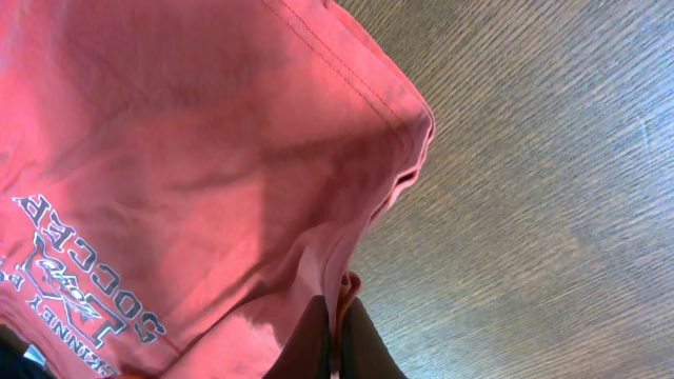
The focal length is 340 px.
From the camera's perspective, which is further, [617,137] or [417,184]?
[417,184]

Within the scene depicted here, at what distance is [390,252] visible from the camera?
0.663ft

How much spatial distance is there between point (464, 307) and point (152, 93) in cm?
24.2

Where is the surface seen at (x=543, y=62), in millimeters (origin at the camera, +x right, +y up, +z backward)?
(86, 52, -139)

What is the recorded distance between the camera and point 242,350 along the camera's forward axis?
293mm

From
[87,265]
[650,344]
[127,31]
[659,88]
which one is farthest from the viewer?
[87,265]

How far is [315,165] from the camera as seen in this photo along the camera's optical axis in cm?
20.1

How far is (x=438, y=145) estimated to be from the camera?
16.9cm

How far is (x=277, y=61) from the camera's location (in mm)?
185

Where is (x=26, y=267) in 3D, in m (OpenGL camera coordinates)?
(-0.375, -0.097, -0.413)

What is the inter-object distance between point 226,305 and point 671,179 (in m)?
0.29

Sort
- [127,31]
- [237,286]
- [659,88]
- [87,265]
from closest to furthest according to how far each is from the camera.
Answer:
[659,88] < [127,31] < [237,286] < [87,265]

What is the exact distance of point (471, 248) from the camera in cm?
18.1

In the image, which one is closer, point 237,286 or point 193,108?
point 193,108

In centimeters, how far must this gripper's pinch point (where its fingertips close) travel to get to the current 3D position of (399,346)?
15.5

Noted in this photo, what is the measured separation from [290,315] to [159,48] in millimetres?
201

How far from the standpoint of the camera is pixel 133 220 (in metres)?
0.29

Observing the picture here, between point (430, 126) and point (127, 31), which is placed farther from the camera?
point (127, 31)

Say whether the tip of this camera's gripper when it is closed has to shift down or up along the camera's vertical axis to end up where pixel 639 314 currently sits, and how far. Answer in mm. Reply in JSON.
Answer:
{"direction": "down", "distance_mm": 25}

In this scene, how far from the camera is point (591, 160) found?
5.71 inches

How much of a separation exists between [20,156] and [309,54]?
32.7 centimetres

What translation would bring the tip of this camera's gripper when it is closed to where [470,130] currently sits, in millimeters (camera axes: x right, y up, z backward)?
(64, 62, -65)

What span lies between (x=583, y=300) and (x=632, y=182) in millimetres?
63

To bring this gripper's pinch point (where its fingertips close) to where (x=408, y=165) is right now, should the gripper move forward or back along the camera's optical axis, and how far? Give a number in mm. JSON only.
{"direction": "forward", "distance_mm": 83}

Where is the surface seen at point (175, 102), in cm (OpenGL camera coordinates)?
(-10.5, 5.7, -22.6)

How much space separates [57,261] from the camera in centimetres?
37.7

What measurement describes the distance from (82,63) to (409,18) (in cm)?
23.9
